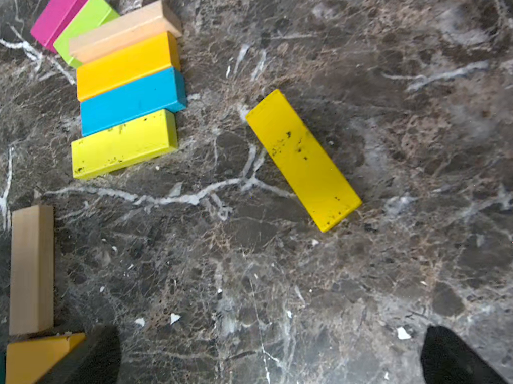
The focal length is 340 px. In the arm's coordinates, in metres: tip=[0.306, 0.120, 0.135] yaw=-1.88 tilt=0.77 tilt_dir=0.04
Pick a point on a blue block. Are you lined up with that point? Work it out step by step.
Blue block: pixel (153, 93)
Going straight down, the gripper lands at: (334, 285)
Offset right in the image ≈ -0.131 m
Offset up in the image ≈ 0.127 m
Image right, in the arm's axes = (cos(yaw), sin(yaw)) = (cos(-1.88), sin(-1.88)) = (-0.304, -0.953)
Image up, in the arm's axes = (-sin(yaw), cos(yaw)) = (0.953, -0.304)
Move = offset right × image right + offset up × image up = -0.131 × (-0.304, -0.953) + 0.127 × (0.953, -0.304) = (0.161, 0.086) m
Goal = tip + move = (0.306, 0.120) + (0.161, 0.086) = (0.467, 0.206) m
Length of the move = √(0.161² + 0.086²) = 0.183 m
Lined up (within 0.02 m)? 0.183 ≥ 0.02, so no
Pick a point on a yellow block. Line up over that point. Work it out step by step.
Yellow block: pixel (318, 183)
Going straight down, the gripper lands at: (334, 285)
Offset right in the image ≈ -0.005 m
Offset up in the image ≈ 0.057 m
Image right, in the arm's axes = (cos(yaw), sin(yaw)) = (cos(-1.88), sin(-1.88)) = (-0.304, -0.953)
Image up, in the arm's axes = (-sin(yaw), cos(yaw)) = (0.953, -0.304)
Move = offset right × image right + offset up × image up = -0.005 × (-0.304, -0.953) + 0.057 × (0.953, -0.304) = (0.056, -0.013) m
Goal = tip + move = (0.306, 0.120) + (0.056, -0.013) = (0.362, 0.107) m
Length of the move = √(0.056² + (-0.013)²) = 0.057 m
Already lined up (within 0.02 m)? 0.057 ≥ 0.02, so no
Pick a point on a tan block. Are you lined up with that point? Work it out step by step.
Tan block: pixel (33, 221)
Going straight down, the gripper lands at: (334, 285)
Offset right in the image ≈ -0.237 m
Offset up in the image ≈ 0.038 m
Image right, in the arm's axes = (cos(yaw), sin(yaw)) = (cos(-1.88), sin(-1.88)) = (-0.304, -0.953)
Image up, in the arm's axes = (-sin(yaw), cos(yaw)) = (0.953, -0.304)
Move = offset right × image right + offset up × image up = -0.237 × (-0.304, -0.953) + 0.038 × (0.953, -0.304) = (0.108, 0.214) m
Goal = tip + move = (0.306, 0.120) + (0.108, 0.214) = (0.414, 0.334) m
Length of the move = √(0.108² + 0.214²) = 0.240 m
Lined up (within 0.02 m)? 0.240 ≥ 0.02, so no
